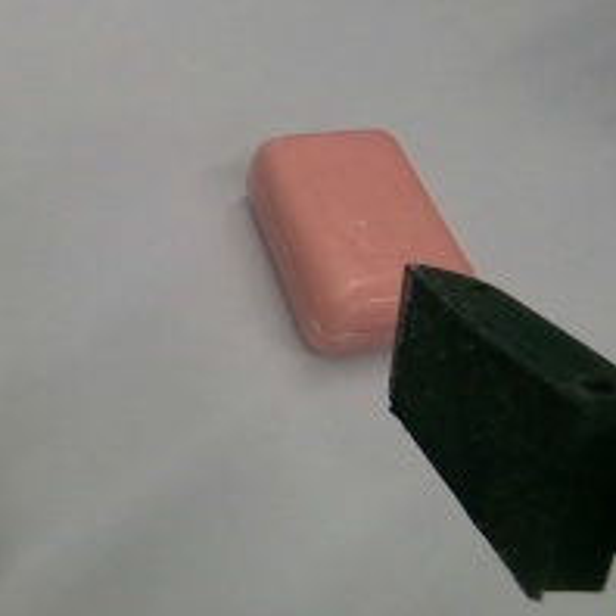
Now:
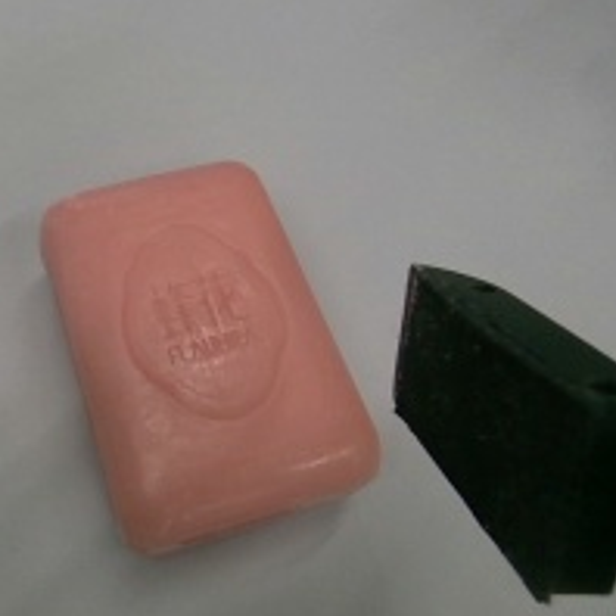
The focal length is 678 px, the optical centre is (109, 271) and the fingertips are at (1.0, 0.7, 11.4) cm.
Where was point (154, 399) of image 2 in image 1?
[341, 246]
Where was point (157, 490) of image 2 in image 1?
[341, 296]
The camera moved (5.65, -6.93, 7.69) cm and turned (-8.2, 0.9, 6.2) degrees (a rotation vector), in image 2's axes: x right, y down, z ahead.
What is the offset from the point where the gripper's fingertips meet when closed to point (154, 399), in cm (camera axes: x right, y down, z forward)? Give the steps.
Same point in image 1: (341, 246)
Lens distortion: small
Corrected for the turn = (341, 246) rotated by (8.2, -0.9, -6.2) degrees = (324, 123)
Shift in y = 123 - 399 = -276 px
Pixels from centre = 123 - 271 = -148 px
Depth = (focal length * move down - pixels from centre * move ahead) / shift = (678 * (-6.93) - (-148) * 7.69) / (-276) = (-4698.54 - (-1138.12)) / (-276) = -3560.42 / (-276) = 12.9 cm
Right of the camera = (x - centre x) * depth / focal length = (154 - 109) * 12.9 / 678 = 0.9 cm
Down from the camera = (y - centre y) * depth / focal length = (399 - 271) * 12.9 / 678 = 2.4 cm
From the fingertips = (right, down, depth) - fingertips = (0.9, 2.4, 12.9) - (1.0, 0.7, 11.4) = (-0.1, 1.7, 1.5) cm
Between the fingers? no
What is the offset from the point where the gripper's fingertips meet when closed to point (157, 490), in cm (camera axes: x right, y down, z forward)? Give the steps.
Same point in image 1: (341, 296)
Lens distortion: small
Corrected for the turn = (341, 296) rotated by (8.2, -0.9, -6.2) degrees = (327, 174)
Shift in y = 174 - 490 = -316 px
Pixels from centre = 174 - 271 = -97 px
Depth = (focal length * move down - pixels from centre * move ahead) / shift = (678 * (-6.93) - (-97) * 7.69) / (-316) = (-4698.54 - (-745.93)) / (-316) = -3952.61 / (-316) = 12.5 cm
Right of the camera = (x - centre x) * depth / focal length = (157 - 109) * 12.5 / 678 = 0.9 cm
Down from the camera = (y - centre y) * depth / focal length = (490 - 271) * 12.5 / 678 = 4.0 cm
From the fingertips = (right, down, depth) - fingertips = (0.9, 4.0, 12.5) - (1.0, 0.7, 11.4) = (-0.1, 3.3, 1.1) cm
Between the fingers? no
